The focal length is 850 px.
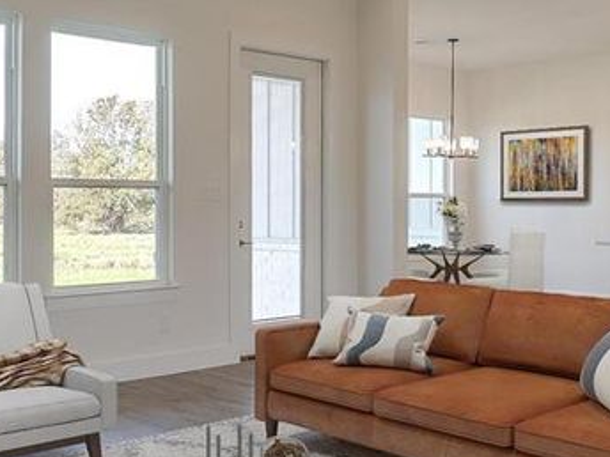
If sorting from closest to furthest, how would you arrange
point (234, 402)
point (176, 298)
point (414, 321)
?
1. point (414, 321)
2. point (234, 402)
3. point (176, 298)

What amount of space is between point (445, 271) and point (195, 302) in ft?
8.62

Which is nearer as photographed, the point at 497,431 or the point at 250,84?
the point at 497,431

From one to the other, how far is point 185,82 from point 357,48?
5.48 ft

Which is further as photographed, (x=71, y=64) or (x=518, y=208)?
(x=518, y=208)

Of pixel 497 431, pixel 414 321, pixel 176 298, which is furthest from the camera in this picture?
pixel 176 298

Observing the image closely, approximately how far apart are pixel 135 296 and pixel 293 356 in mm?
2111

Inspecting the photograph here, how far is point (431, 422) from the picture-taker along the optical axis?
3470 mm

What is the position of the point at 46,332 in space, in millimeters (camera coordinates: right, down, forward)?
(-1294, 528, 4551)

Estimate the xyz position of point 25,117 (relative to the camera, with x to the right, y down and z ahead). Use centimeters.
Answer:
(-178, -72, 577)

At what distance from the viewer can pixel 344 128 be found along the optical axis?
7.17 m

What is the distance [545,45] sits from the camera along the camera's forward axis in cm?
922

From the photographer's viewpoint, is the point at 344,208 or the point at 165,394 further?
the point at 344,208

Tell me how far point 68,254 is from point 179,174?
97 centimetres

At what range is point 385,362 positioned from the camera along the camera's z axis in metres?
4.09

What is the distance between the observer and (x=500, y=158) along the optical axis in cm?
1080

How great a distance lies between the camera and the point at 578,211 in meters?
9.86

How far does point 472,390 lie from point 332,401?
2.34ft

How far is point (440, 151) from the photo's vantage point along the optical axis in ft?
31.4

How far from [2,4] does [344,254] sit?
3148 mm

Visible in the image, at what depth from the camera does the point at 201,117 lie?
21.3 feet

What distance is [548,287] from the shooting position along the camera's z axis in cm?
1008

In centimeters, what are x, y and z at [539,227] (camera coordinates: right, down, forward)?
(293, -1, 1031)
